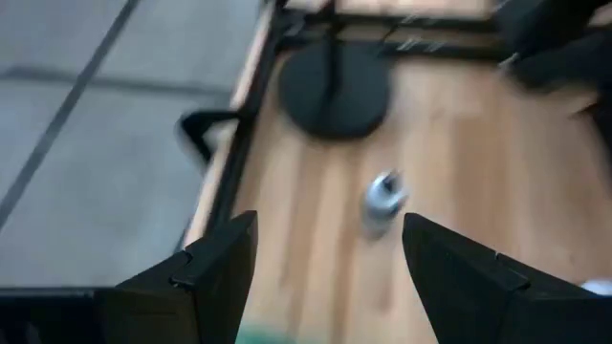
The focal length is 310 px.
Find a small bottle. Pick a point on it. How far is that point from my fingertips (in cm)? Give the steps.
Where the fingertips would meet: at (337, 228), depth ≈ 11.0 cm
Small bottle: at (385, 196), depth ≈ 25.9 cm
Forward = object depth − fingertip depth = 25.9 − 11.0 = 14.9 cm
Right of the fingertips ≈ 5.5 cm
Down from the fingertips ≈ -0.1 cm
Straight-line distance = √(forward² + right² + down²) = √(14.9² + 5.5² + (-0.1)²) = 15.9 cm
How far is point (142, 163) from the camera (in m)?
1.365
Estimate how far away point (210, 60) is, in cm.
161.3
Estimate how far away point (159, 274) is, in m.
0.065
